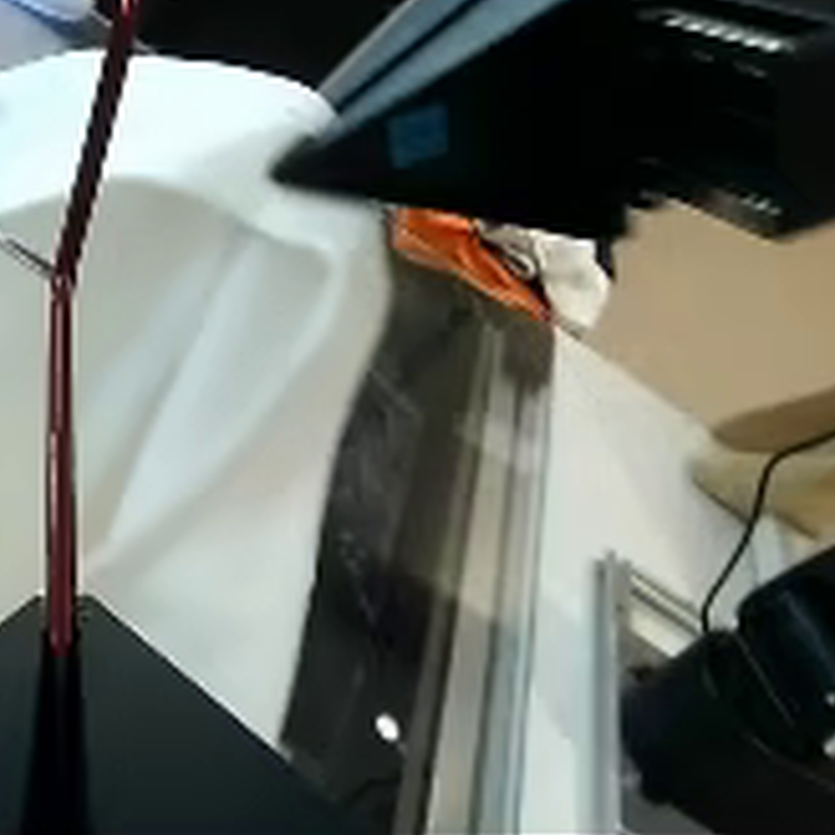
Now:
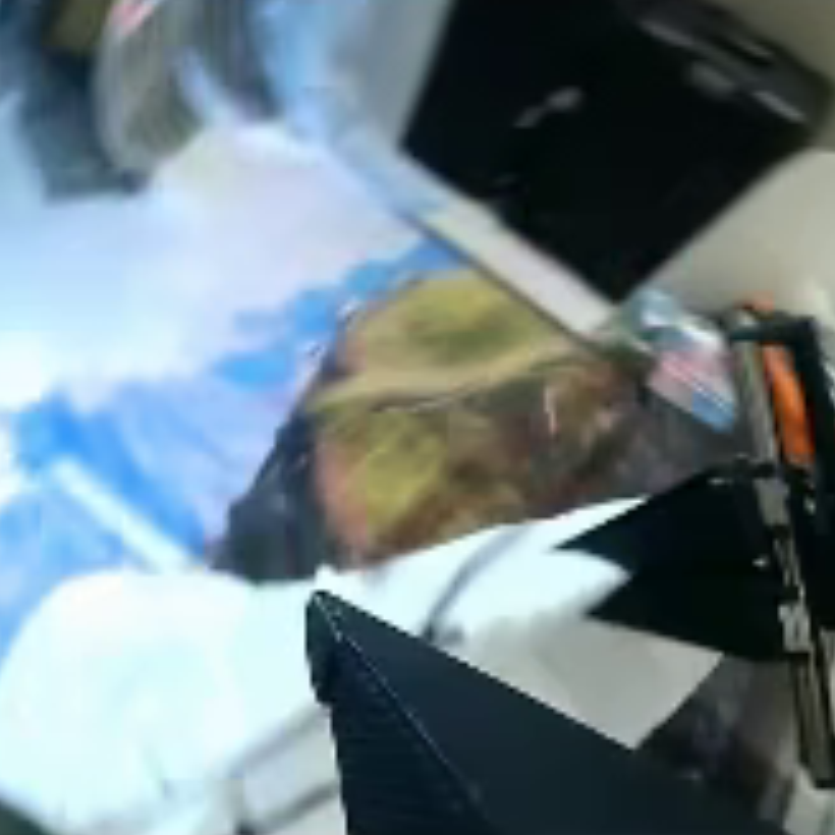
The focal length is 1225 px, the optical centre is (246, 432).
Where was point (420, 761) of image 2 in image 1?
on the gripper
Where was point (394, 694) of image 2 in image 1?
on the gripper
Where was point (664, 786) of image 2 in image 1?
on the gripper
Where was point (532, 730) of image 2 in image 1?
on the gripper
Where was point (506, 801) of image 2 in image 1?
on the gripper
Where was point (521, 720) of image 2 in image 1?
on the gripper
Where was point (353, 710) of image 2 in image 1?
on the gripper
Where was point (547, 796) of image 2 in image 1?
on the gripper
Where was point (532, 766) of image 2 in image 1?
on the gripper
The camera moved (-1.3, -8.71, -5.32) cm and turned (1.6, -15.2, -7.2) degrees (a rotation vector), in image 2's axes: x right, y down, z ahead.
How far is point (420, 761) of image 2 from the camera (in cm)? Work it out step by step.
In image 1: it moves with the camera, so can't triangulate
Depth by eye ≈ 12.7 cm
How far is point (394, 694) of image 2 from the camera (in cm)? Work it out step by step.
In image 1: it moves with the camera, so can't triangulate
Depth by eye ≈ 13.2 cm
